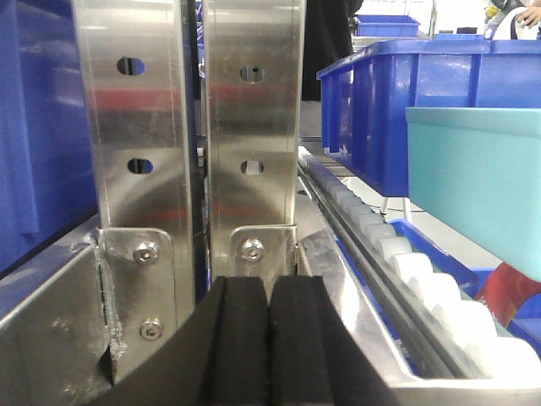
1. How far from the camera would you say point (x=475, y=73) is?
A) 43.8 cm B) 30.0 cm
A
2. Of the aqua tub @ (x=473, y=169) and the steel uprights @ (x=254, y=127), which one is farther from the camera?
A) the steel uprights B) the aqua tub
B
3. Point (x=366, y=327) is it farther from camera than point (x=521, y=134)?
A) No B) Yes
A
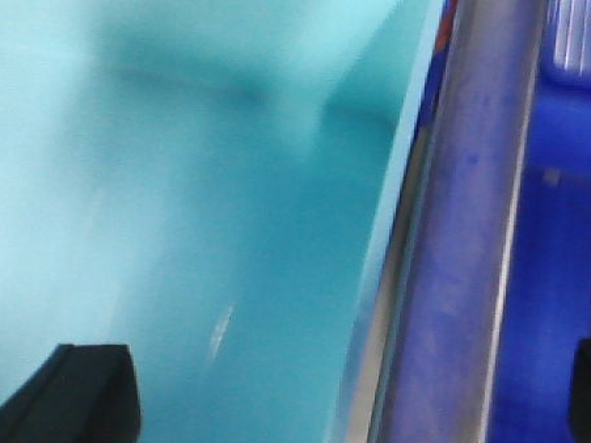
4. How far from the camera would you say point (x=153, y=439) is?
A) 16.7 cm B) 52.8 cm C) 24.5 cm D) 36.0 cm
C
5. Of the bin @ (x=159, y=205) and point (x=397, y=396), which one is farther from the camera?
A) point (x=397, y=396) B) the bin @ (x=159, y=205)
B
